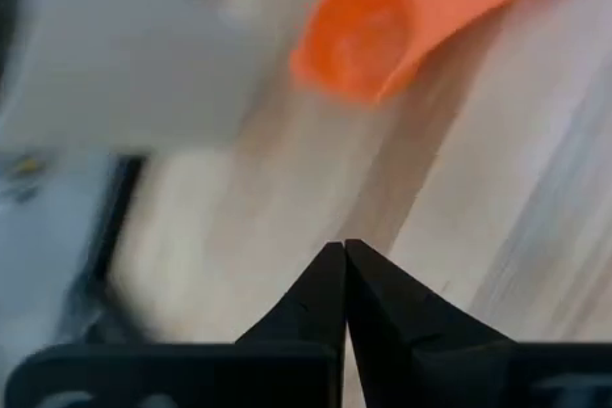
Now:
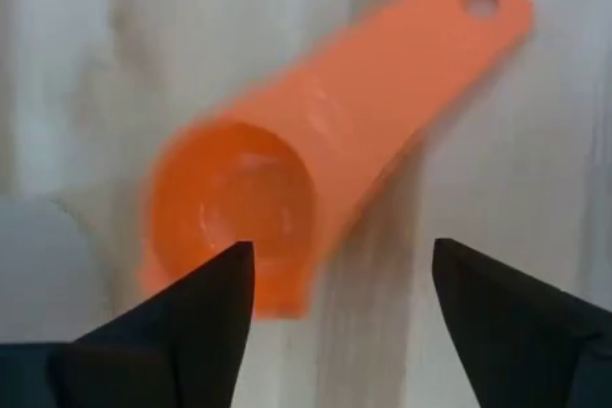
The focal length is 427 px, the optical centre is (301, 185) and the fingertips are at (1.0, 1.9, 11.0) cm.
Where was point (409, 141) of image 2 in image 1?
[494, 8]
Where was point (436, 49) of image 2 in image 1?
out of view
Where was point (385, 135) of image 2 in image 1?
out of view
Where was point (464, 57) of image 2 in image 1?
out of view
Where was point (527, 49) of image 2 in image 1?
out of view
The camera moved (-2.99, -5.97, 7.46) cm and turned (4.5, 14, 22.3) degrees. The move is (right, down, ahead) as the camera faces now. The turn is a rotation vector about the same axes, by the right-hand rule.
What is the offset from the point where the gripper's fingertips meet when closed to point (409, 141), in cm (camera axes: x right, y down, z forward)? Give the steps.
In image 1: (494, 8)
Lens distortion: small
Corrected for the turn = (494, 8) rotated by (-4.5, -14, -22.3) degrees = (311, 19)
Parallax in y = 19 - 141 = -122 px
Pixels from centre = 19 - 185 = -166 px
Depth = (focal length × move down - pixels from centre × move ahead) / parallax = (427 × (-5.97) - (-166) × 7.46) / (-122) = (-2549.19 - (-1238.36)) / (-122) = -1310.83 / (-122) = 10.7 cm
Right of the camera = (x - centre x) × depth / focal length = (409 - 301) × 10.7 / 427 = 2.7 cm
Down from the camera = (y - centre y) × depth / focal length = (141 - 185) × 10.7 / 427 = -1.1 cm
Offset = (right, down, depth) - fingertips = (2.7, -1.1, 10.7) - (1.0, 1.9, 11.0) = (1.7, -3.0, -0.3) cm
Would closing now pinch that exact spot? no
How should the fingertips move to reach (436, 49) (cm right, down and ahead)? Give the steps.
In image 1: out of view, so can't triangulate
Depth by eye ≈ 11.0 cm
Right of the camera = (x - centre x) × depth / focal length = (436 - 301) × 11.0 / 427 = 3.5 cm
Down from the camera = (y - centre y) × depth / focal length = (49 - 185) × 11.0 / 427 = -3.5 cm
Offset = (right, down, depth) - fingertips = (3.5, -3.5, 11.0) - (1.0, 1.9, 11.0) = (2.5, -5.4, 0.0) cm
Would closing now pinch that exact spot? no
